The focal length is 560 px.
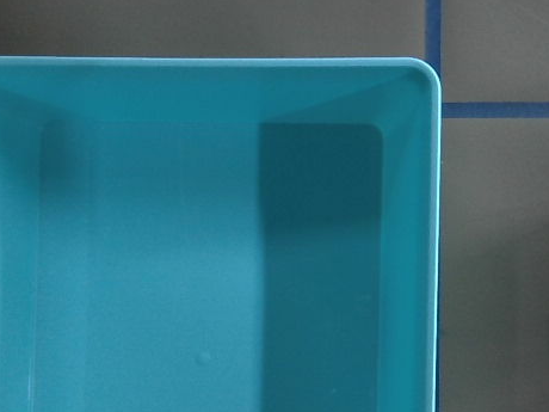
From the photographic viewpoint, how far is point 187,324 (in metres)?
0.35

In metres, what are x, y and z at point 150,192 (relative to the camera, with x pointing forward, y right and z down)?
(0.356, -0.079, -0.008)

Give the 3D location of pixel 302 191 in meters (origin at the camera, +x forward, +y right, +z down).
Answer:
(0.352, 0.018, -0.009)

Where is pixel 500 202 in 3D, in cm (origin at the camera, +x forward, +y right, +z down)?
(34.7, 14.1, -0.2)

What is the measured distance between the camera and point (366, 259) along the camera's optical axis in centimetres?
34.8

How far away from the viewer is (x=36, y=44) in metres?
0.36

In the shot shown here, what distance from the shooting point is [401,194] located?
1.014ft

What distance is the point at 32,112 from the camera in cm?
33.9

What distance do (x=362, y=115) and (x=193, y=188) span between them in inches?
4.51

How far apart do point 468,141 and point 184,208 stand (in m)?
0.18

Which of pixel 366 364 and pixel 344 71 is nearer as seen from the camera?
pixel 344 71

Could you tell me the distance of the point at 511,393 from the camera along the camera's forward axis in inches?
13.46

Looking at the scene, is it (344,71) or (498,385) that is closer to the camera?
(344,71)

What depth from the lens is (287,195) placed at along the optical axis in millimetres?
352

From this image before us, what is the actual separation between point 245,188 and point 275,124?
4.4 cm

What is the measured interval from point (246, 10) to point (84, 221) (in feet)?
0.56

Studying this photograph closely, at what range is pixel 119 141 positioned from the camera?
35.8cm

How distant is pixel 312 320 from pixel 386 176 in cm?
10.2

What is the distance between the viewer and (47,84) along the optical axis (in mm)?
293

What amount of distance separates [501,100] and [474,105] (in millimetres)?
17

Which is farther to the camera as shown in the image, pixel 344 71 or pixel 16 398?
pixel 16 398
